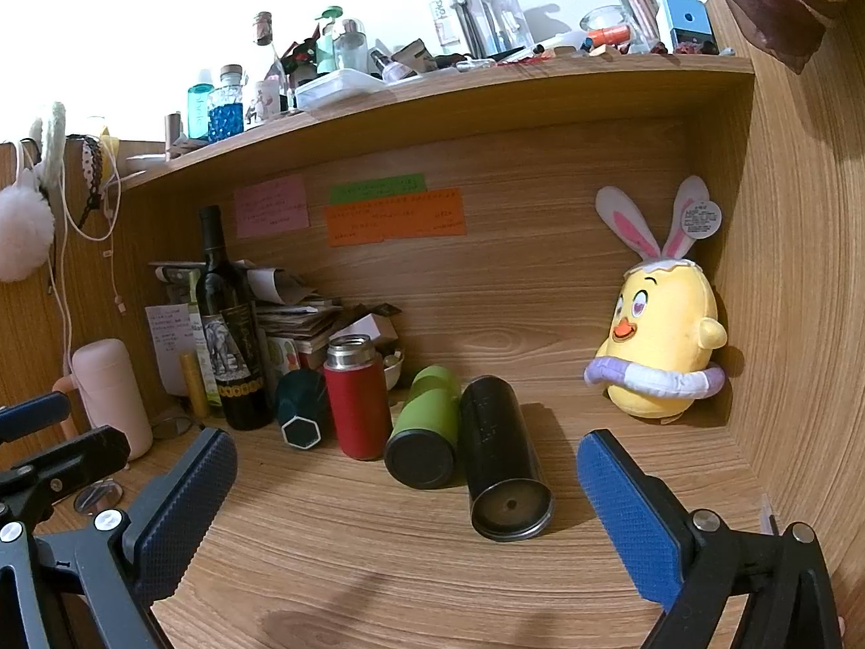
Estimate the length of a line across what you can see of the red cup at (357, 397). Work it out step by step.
Real span ≈ 6.1 cm
Endpoints: (329, 402), (387, 393)
Span in pixels = √((387 - 329)² + (402 - 393)²) = 59 px
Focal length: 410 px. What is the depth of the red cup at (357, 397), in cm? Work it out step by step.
Depth = focal length × real span / span in pixels = 410 × 6.1 / 59 = 42.4 cm
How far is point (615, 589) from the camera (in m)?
0.204
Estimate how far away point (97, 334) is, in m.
0.461
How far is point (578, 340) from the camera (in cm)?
53.5
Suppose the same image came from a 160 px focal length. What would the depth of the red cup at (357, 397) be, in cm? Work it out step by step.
Depth = focal length × real span / span in pixels = 160 × 6.1 / 59 = 16.5 cm
